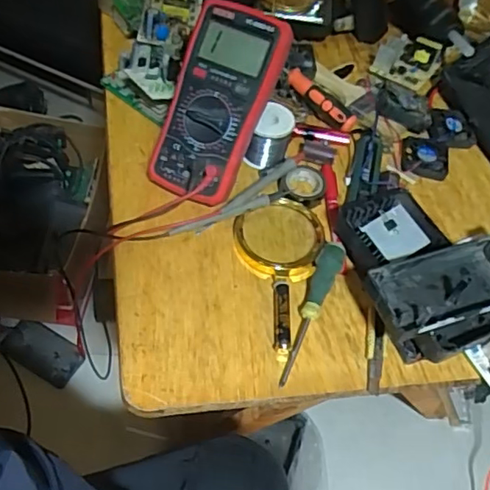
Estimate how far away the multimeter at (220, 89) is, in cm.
53.7
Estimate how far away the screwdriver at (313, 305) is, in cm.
50.7
